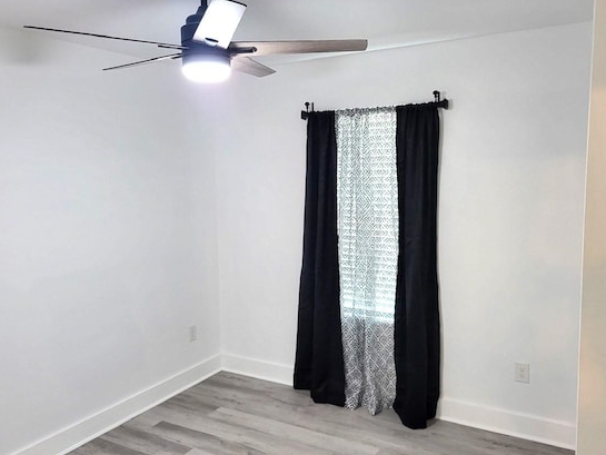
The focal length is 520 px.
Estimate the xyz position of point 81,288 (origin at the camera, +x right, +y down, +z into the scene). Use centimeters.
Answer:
(-135, 37, 319)

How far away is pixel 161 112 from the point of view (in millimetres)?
3711

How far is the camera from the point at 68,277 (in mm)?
3104

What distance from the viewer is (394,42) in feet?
10.5

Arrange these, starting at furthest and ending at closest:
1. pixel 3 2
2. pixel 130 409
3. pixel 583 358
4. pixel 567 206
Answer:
pixel 130 409 > pixel 567 206 > pixel 3 2 > pixel 583 358

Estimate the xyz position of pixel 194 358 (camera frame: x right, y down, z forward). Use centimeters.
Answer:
(-86, 104, 410)

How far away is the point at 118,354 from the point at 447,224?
2.32 m

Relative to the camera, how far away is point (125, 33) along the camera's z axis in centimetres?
294

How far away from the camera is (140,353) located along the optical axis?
11.9ft

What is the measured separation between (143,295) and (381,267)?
5.46 ft

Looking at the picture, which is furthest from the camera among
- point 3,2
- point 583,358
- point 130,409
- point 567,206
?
point 130,409

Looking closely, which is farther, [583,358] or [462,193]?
[462,193]

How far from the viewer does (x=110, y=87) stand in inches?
131

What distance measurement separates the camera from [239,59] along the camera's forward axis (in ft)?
7.77

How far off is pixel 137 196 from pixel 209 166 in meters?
0.77

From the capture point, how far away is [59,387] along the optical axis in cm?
307

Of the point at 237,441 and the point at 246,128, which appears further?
the point at 246,128

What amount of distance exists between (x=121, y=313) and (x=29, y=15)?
1847 mm

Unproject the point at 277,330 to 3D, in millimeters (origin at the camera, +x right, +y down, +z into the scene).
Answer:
(-201, 814, 4074)

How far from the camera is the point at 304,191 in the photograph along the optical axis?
3826 millimetres

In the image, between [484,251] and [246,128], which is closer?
[484,251]

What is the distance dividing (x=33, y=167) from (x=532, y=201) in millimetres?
2848

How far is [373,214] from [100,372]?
6.73 feet
